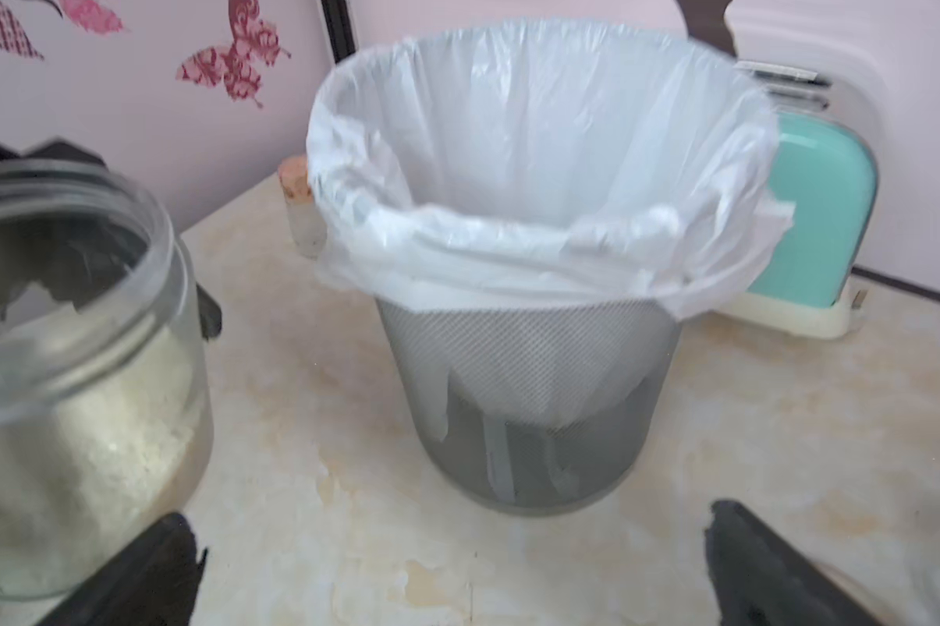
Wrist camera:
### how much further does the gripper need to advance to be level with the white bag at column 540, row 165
0.352 m.

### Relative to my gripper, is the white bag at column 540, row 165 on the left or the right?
Right.

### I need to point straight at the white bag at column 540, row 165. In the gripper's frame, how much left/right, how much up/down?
0.070 m right, then 0.054 m down.

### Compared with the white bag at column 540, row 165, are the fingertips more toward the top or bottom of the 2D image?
Bottom.

